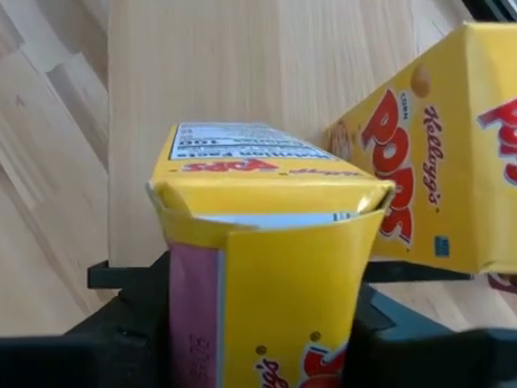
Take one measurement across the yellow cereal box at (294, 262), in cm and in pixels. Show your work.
Actual size ≈ 3.3 cm
Endpoints: (169, 262), (367, 262)
Size in the image = 367 − 169 = 198 px
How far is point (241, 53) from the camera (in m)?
0.227
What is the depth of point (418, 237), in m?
0.127
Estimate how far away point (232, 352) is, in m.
0.061
